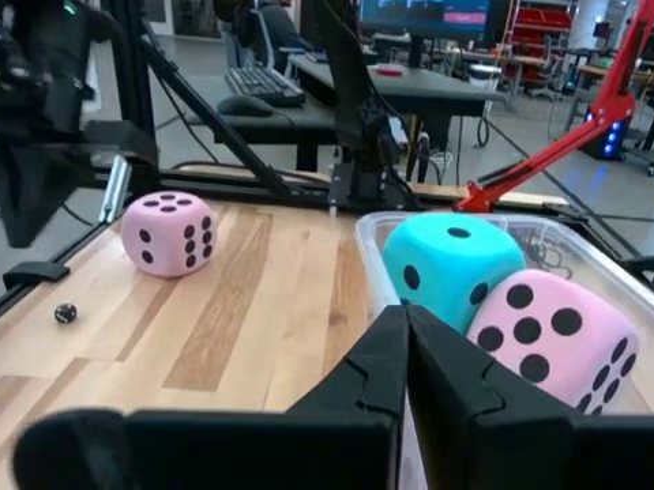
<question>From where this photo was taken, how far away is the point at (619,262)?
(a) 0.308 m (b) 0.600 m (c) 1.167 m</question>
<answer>b</answer>
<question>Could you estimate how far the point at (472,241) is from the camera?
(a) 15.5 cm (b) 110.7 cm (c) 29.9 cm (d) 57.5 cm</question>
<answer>c</answer>
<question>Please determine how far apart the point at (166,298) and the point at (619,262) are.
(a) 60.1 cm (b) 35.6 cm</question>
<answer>a</answer>
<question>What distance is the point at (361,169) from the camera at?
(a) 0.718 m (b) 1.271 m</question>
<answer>a</answer>
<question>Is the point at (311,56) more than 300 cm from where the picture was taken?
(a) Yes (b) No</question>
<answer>b</answer>
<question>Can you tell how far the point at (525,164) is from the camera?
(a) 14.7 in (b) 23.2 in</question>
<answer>b</answer>
